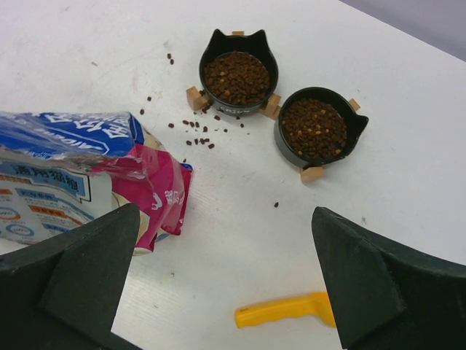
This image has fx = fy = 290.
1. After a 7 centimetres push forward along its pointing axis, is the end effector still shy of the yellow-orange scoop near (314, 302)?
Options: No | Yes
No
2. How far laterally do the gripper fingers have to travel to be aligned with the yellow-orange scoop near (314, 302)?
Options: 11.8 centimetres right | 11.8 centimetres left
11.8 centimetres right
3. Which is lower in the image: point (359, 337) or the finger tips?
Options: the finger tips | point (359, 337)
point (359, 337)
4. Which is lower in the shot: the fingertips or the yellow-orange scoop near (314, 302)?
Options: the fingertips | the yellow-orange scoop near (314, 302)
the yellow-orange scoop near (314, 302)
